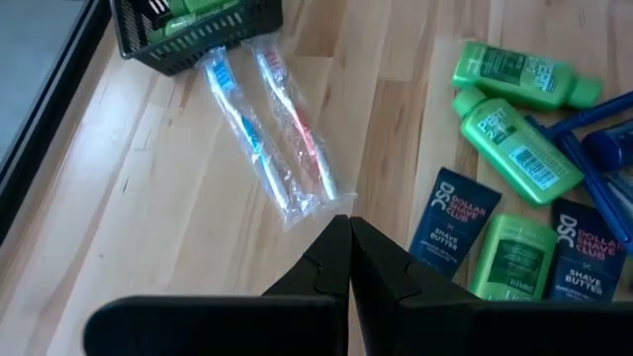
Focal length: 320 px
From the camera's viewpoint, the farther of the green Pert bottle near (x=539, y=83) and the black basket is the black basket.
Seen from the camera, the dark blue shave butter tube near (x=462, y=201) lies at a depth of 22.7 cm.
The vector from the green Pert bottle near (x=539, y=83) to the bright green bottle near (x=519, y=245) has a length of 12.0 cm.
